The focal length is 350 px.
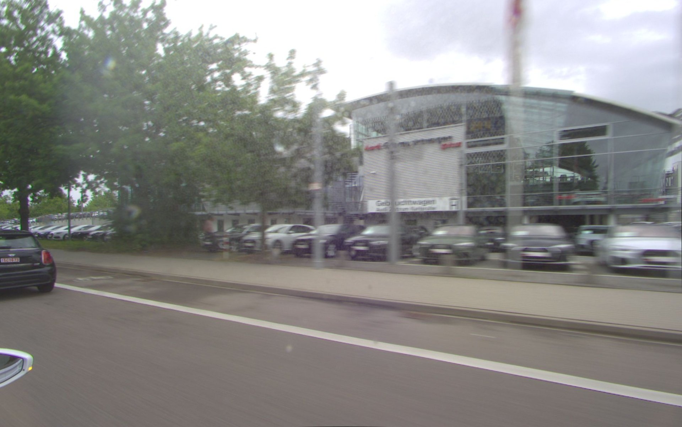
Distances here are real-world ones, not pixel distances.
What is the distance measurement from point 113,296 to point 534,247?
1071cm

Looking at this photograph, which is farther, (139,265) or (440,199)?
(440,199)

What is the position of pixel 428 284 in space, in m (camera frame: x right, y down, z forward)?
(1.95, 1.38, 7.76)

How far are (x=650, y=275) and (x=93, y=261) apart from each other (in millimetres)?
18324

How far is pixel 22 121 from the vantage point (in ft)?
45.8

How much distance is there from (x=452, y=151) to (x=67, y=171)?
2442cm

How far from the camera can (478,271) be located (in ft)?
32.1

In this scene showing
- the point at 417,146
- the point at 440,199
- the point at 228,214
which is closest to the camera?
the point at 440,199

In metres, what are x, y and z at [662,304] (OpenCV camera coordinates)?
(5.28, 1.33, 5.74)

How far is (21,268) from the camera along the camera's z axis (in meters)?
6.54

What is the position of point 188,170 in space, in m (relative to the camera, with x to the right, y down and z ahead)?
(-5.50, -1.70, 12.51)

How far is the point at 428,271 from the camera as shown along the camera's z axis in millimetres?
9666

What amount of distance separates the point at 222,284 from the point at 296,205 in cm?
428

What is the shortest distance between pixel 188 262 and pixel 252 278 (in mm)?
4481

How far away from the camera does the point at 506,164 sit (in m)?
25.3

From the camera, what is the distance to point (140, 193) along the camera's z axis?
60.0 feet

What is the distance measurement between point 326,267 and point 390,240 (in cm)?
266

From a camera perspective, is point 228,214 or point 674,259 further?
point 228,214

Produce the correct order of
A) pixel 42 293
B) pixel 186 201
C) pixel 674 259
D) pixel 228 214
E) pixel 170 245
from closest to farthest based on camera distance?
1. pixel 42 293
2. pixel 674 259
3. pixel 170 245
4. pixel 186 201
5. pixel 228 214

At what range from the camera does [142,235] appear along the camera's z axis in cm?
1766

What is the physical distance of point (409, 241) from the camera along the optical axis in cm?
1431

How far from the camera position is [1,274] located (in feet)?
21.8
